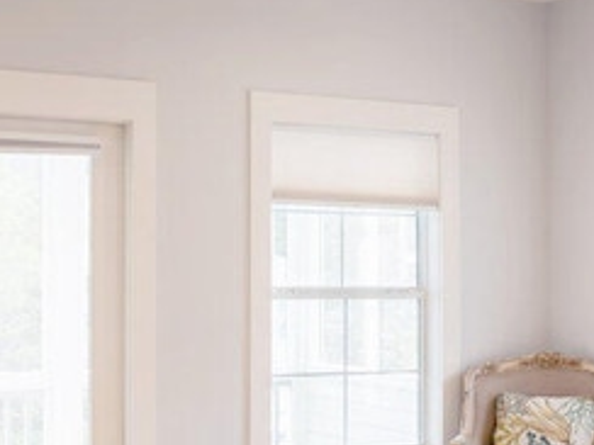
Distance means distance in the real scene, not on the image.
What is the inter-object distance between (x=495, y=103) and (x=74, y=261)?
2131mm

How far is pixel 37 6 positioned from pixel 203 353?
151 centimetres

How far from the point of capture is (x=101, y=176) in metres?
4.23

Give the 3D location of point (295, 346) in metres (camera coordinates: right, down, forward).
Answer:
(-0.01, 0.53, 4.65)

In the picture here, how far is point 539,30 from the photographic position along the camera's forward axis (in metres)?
5.32

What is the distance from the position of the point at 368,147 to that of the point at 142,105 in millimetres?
1088

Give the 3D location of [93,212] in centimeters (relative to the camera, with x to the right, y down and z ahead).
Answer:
(-80, -4, 421)

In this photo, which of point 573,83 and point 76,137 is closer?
point 76,137

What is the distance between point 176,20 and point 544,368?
7.27 feet

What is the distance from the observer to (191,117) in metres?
4.36

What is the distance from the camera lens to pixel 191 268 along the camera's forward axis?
432cm

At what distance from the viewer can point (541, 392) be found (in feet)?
16.1

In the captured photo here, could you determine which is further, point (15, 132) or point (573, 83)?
point (573, 83)

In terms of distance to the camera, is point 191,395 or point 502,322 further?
point 502,322

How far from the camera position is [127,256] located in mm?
4232

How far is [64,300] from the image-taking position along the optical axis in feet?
13.7

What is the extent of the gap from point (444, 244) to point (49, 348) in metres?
1.84

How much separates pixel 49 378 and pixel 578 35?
9.36ft

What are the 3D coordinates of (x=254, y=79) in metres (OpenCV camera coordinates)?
(-0.18, -0.59, 4.52)

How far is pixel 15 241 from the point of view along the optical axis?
13.4ft

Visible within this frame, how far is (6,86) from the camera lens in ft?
13.0
